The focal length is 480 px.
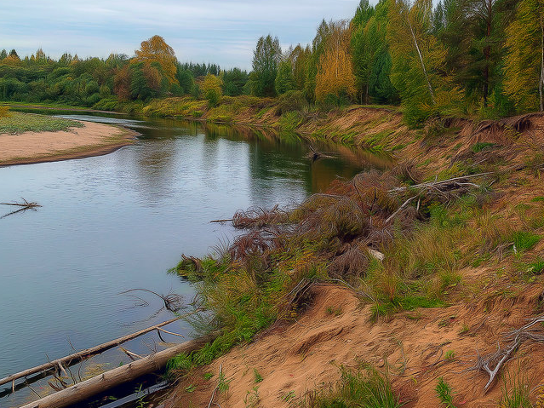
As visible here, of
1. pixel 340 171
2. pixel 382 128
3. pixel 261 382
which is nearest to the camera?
pixel 261 382

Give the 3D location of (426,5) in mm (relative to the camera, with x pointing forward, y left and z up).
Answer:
(40350, -13607, 17369)

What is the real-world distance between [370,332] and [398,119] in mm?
41434

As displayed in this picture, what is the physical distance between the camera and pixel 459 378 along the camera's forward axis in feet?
17.9

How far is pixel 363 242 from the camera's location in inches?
473

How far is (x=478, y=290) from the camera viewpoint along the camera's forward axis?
7.37 meters

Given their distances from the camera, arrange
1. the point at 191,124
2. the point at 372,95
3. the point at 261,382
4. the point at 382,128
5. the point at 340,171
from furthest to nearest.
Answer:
the point at 191,124 > the point at 372,95 > the point at 382,128 > the point at 340,171 > the point at 261,382

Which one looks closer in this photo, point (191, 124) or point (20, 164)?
point (20, 164)

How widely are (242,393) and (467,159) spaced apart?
13.9 meters

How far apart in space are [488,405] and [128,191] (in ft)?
74.7

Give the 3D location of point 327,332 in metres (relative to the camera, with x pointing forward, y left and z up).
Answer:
(8.34, -0.97, -2.16)

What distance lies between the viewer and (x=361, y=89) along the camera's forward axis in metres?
62.6

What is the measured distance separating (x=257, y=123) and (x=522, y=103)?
179 ft

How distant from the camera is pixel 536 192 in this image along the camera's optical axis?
11553 mm

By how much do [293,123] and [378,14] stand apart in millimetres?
22932

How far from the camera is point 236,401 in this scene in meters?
7.79

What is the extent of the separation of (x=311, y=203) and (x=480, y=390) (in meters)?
12.0

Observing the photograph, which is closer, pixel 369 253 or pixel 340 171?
pixel 369 253

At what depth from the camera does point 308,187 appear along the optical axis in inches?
1020

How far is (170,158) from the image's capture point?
3760cm

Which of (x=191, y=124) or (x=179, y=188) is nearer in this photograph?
(x=179, y=188)

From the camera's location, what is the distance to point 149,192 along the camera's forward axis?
2538 cm

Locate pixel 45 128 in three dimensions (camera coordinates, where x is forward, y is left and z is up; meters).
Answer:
(48.44, 21.76, 7.48)
